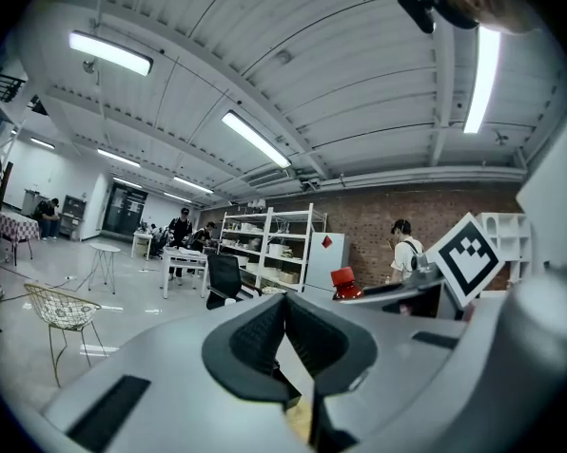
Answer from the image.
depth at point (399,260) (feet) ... 3.8
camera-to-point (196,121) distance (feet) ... 5.9
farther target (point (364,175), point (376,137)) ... point (364,175)
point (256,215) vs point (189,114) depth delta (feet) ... 5.1
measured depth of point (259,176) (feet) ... 11.2
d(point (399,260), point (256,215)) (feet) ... 9.0
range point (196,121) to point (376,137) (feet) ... 9.2
